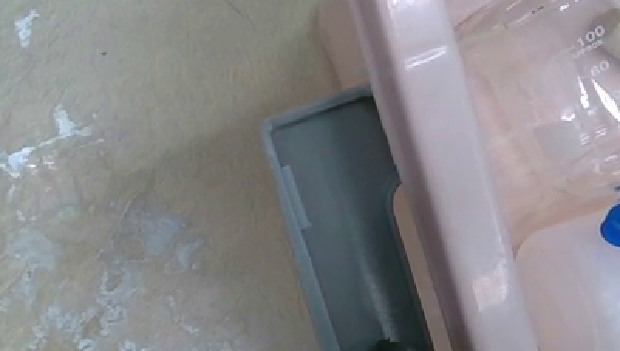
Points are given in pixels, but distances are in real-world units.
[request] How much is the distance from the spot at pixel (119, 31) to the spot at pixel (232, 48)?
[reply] 4.2 centimeters.
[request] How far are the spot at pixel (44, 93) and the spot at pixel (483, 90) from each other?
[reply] 16.6 centimeters.
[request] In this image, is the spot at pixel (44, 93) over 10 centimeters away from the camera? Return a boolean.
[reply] True
